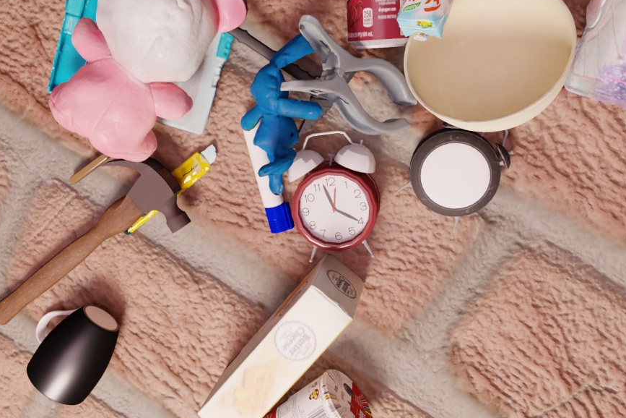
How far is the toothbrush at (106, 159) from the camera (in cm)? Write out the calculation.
Edge pixels: (69, 180), (153, 132)
True span parallel to the image plane ≈ 11.4 cm
Span in pixels = √((153 - 69)² + (180 - 132)²) = 97 px
Focal length ≈ 660 px
Depth = focal length · true span / span in pixels = 660 · 11.4 / 97 = 77.6 cm
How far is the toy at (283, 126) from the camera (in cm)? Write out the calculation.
Edge pixels: (302, 35), (276, 194)
True span parallel to the image plane ≈ 16.1 cm
Span in pixels = √((302 - 276)² + (194 - 35)²) = 161 px
Depth = focal length · true span / span in pixels = 660 · 16.1 / 161 = 66.0 cm
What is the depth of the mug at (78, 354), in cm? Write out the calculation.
Edge pixels: (88, 304), (60, 403)
True span parallel to the image plane ≈ 12.7 cm
Span in pixels = √((88 - 60)² + (403 - 304)²) = 103 px
Depth = focal length · true span / span in pixels = 660 · 12.7 / 103 = 81.4 cm
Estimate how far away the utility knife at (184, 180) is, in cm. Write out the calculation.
Edge pixels: (125, 231), (216, 155)
True span parallel to the image plane ≈ 13.9 cm
Span in pixels = √((216 - 125)² + (231 - 155)²) = 119 px
Depth = focal length · true span / span in pixels = 660 · 13.9 / 119 = 77.1 cm
